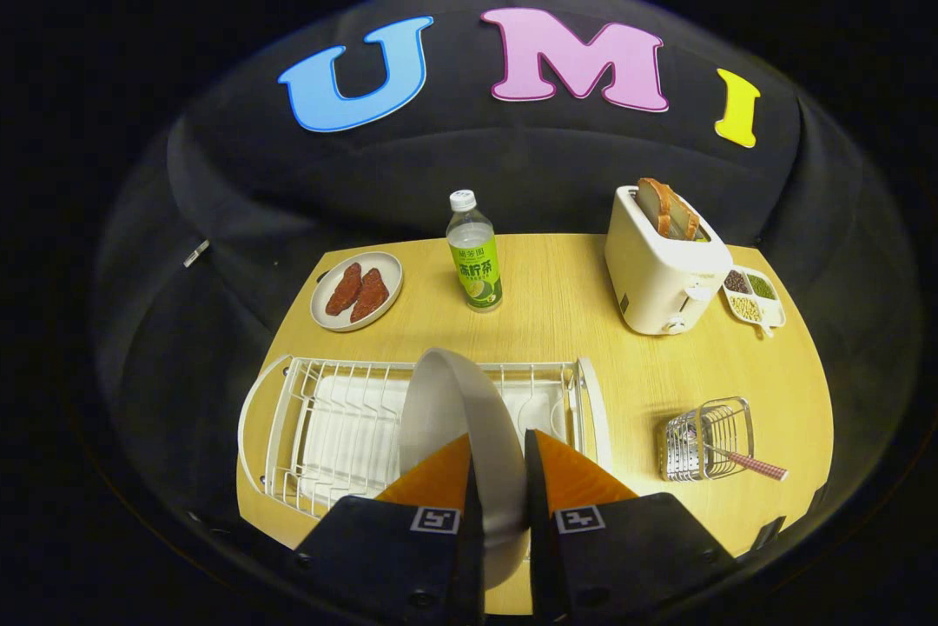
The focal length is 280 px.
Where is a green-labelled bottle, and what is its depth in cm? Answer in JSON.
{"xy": [472, 251], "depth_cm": 34.6}
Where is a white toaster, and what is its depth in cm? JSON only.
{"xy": [666, 269], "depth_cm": 28.7}
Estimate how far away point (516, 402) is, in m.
0.351
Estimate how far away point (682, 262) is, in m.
0.273
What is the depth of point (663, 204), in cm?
28.6
